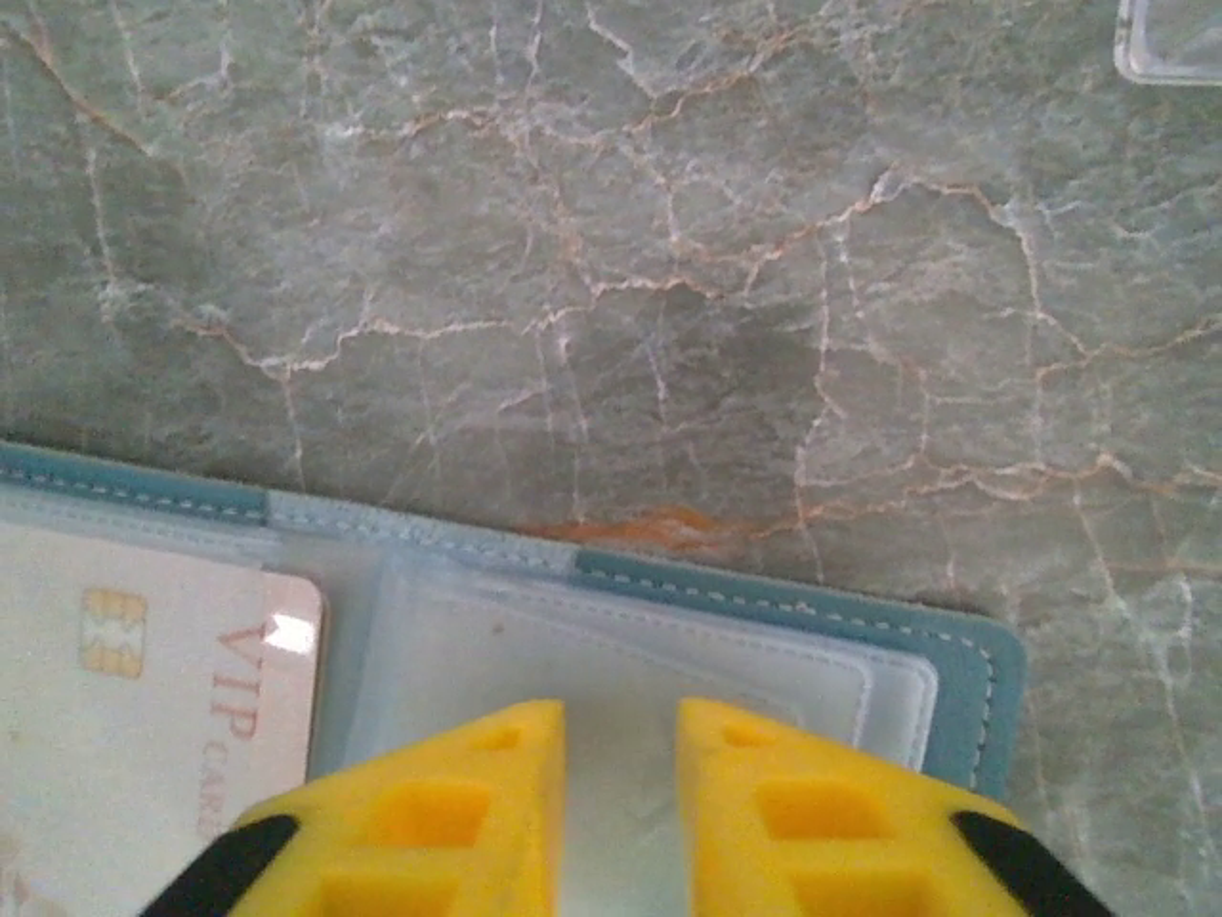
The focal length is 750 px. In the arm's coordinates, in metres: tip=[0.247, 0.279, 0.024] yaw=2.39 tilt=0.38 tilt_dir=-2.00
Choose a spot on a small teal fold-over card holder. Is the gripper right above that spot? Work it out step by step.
Small teal fold-over card holder: pixel (333, 543)
Going straight down, the gripper lands at: (628, 707)
Offset right in the picture ≈ -0.040 m
Offset up in the picture ≈ 0.022 m
Picture right, in the arm's axes = (cos(yaw), sin(yaw)) = (cos(2.39), sin(2.39)) = (-0.731, 0.683)
Picture up, in the arm's axes = (-sin(yaw), cos(yaw)) = (-0.683, -0.731)
Move = offset right × picture right + offset up × picture up = -0.040 × (-0.731, 0.683) + 0.022 × (-0.683, -0.731) = (0.014, -0.043) m
Target = tip + move = (0.247, 0.279) + (0.014, -0.043) = (0.261, 0.236) m
Length of the move = √(0.014² + (-0.043)²) = 0.045 m
Lined up (within 0.02 m)? 0.045 ≥ 0.02, so no
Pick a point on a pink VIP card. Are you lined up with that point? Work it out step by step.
Pink VIP card: pixel (159, 673)
Going straight down, the gripper lands at: (628, 707)
Offset right in the picture ≈ -0.059 m
Offset up in the picture ≈ 0.006 m
Picture right, in the arm's axes = (cos(yaw), sin(yaw)) = (cos(2.39), sin(2.39)) = (-0.731, 0.683)
Picture up, in the arm's axes = (-sin(yaw), cos(yaw)) = (-0.683, -0.731)
Move = offset right × picture right + offset up × picture up = -0.059 × (-0.731, 0.683) + 0.006 × (-0.683, -0.731) = (0.039, -0.045) m
Target = tip + move = (0.247, 0.279) + (0.039, -0.045) = (0.286, 0.234) m
Length of the move = √(0.039² + (-0.045)²) = 0.060 m
Lined up (within 0.02 m)? 0.060 ≥ 0.02, so no
